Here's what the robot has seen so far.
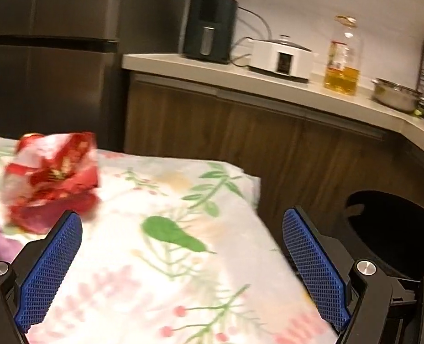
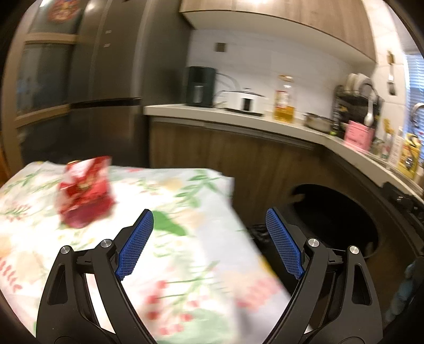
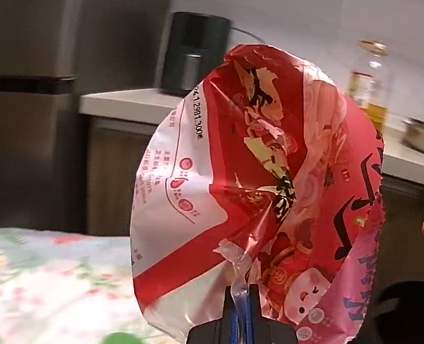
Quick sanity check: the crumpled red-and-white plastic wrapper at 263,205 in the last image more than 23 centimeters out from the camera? No
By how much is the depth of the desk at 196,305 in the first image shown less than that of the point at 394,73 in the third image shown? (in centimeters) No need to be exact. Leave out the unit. 94
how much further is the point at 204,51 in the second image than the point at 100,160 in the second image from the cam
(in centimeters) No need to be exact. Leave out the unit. 86
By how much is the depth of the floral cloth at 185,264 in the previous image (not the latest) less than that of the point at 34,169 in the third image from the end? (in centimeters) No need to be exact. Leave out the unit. 8
